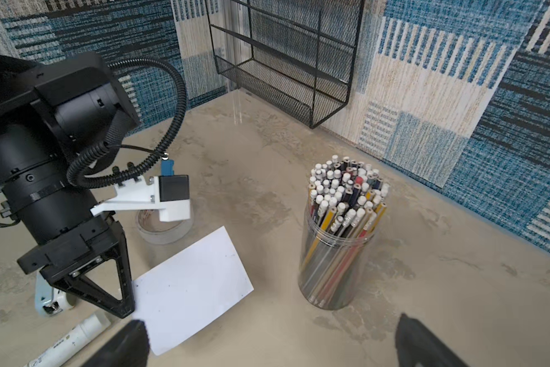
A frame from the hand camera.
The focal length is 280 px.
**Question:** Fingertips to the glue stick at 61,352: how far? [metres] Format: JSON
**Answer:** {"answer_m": 0.37}

